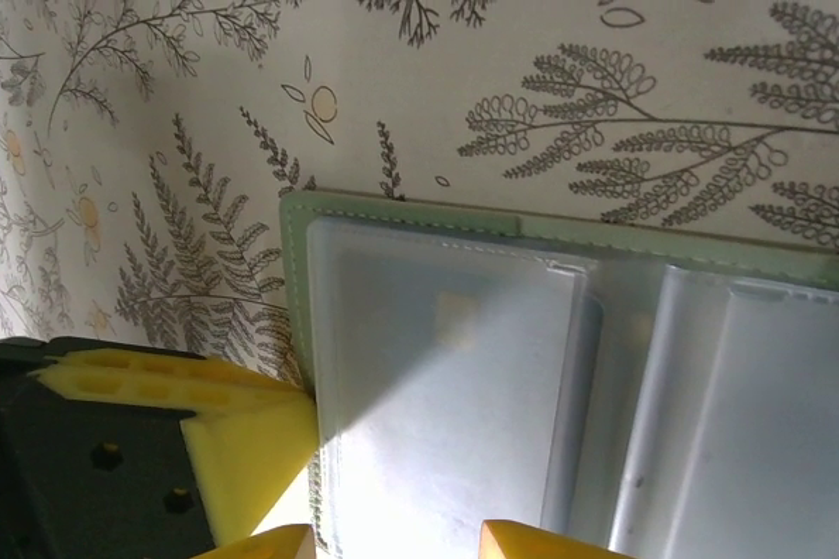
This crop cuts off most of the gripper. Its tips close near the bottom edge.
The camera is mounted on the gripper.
Estimate how much forward motion is left before the fingertips come level with the pockets at [473, 366].
A: 1.8 cm B: 3.2 cm

B

In the end effector frame, what up/down move lines me up with the pockets at [473, 366]? Report lengths in cm.

up: 1.8 cm

Side of the pockets at [473, 366] with respect to the end effector: left or right?
A: right B: left

A

